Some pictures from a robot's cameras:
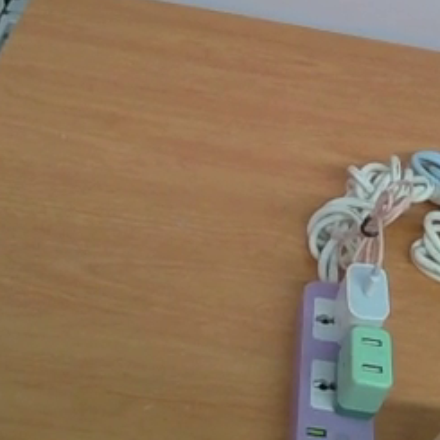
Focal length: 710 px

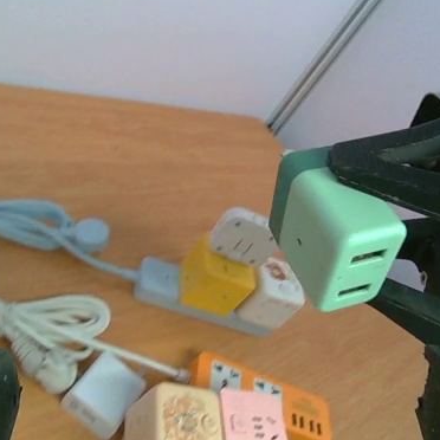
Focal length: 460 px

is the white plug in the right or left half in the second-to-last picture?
Right.

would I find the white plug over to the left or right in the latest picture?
Left.

